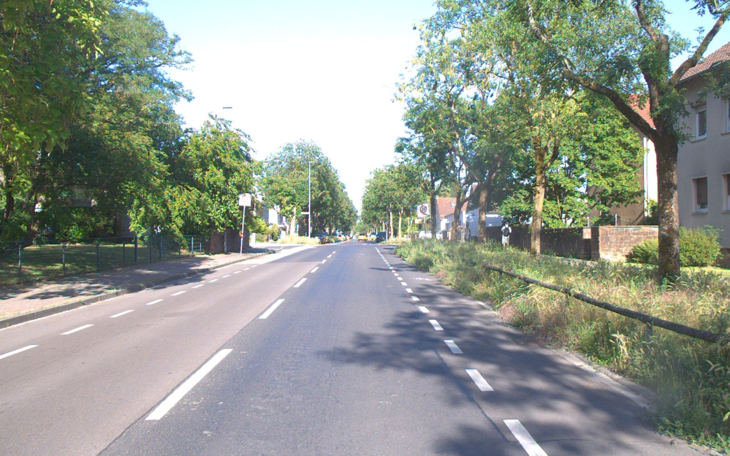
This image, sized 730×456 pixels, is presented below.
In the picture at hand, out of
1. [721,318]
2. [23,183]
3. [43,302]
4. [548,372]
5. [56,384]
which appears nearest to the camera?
[721,318]

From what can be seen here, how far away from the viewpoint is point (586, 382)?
660 centimetres

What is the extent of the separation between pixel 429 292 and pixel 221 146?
76.2 ft

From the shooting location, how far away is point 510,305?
1164cm

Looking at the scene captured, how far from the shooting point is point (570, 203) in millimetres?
40480

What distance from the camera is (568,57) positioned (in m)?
12.8

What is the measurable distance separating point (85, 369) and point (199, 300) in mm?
6979

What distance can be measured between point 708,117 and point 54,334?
957 inches

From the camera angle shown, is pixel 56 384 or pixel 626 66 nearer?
pixel 56 384

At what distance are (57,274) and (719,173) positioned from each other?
901 inches

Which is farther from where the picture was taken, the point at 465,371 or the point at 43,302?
the point at 43,302

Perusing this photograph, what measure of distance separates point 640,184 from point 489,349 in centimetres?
3704

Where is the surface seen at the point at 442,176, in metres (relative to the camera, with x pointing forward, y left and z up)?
(47.31, -5.44, 3.45)

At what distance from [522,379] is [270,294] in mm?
9049

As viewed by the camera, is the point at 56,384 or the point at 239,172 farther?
the point at 239,172

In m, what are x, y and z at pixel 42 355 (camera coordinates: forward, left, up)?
(8.08, 3.85, -1.45)

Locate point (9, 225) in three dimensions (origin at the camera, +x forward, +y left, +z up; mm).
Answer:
(19376, 10181, 69)

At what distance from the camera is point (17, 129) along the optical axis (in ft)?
41.6

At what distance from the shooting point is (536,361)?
7633 millimetres

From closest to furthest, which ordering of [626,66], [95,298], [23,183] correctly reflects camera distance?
[626,66] → [95,298] → [23,183]

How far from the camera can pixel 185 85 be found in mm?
37317

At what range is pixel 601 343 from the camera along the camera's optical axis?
8.12 m

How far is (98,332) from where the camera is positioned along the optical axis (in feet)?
32.3
